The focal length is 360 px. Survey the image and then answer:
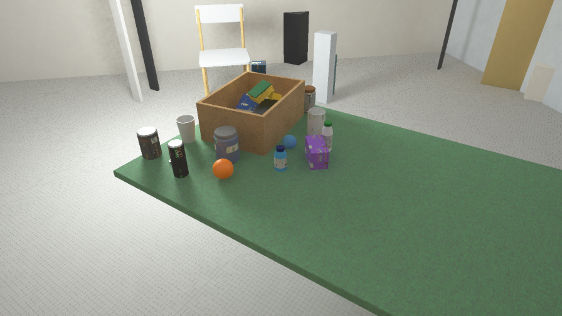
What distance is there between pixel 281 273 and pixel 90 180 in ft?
4.922

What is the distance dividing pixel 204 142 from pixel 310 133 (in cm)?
44.1

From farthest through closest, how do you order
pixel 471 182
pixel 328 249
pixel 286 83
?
pixel 286 83, pixel 471 182, pixel 328 249

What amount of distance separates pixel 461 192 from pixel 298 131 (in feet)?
2.216

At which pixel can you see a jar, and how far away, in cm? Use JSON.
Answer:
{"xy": [309, 98], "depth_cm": 165.3}

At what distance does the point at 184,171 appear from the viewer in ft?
4.135

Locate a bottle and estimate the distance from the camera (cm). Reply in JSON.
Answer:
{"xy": [280, 158], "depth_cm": 127.1}

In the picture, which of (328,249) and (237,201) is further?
(237,201)

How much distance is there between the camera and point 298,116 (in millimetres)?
1635

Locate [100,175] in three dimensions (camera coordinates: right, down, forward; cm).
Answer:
(-124.1, 12.3, 245.3)

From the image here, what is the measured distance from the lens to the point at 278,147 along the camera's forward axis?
4.155 ft

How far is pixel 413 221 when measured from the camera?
1.080 m

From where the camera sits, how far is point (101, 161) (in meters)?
2.602

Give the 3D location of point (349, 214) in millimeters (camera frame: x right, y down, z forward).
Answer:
(211, 176, 1108)

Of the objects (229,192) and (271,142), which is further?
(271,142)

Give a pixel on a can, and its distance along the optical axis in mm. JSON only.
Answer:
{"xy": [149, 143], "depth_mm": 1332}

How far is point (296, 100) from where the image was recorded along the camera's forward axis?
61.63 inches

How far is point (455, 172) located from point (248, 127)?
774 mm

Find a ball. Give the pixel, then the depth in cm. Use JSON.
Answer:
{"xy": [289, 142], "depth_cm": 139.7}

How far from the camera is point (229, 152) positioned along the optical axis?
4.283 feet

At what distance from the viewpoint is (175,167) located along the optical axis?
1.244m
